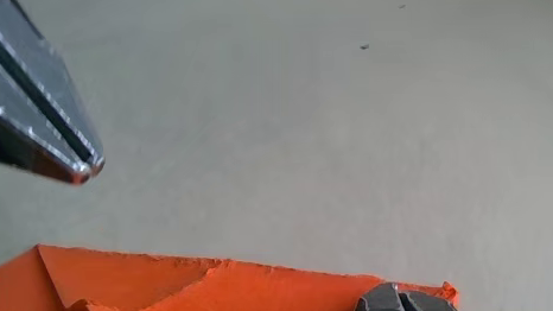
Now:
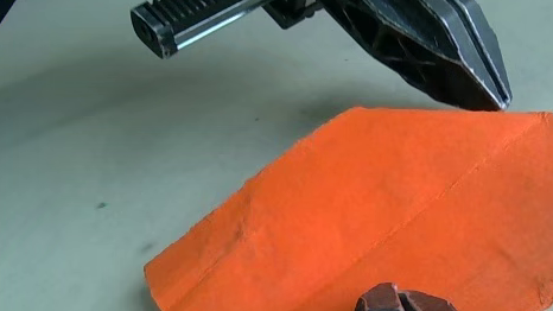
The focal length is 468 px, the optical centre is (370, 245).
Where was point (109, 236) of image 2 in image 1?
out of view
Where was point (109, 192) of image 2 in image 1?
out of view
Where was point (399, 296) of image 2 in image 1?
on the gripper
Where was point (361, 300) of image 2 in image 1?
on the gripper
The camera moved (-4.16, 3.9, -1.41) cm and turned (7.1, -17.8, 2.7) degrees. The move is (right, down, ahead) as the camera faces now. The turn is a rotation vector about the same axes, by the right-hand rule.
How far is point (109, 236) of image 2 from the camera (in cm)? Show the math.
In image 1: out of view, so can't triangulate
Depth ≈ 15.4 cm
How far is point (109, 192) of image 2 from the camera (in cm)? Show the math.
In image 1: out of view, so can't triangulate
Depth ≈ 16.9 cm
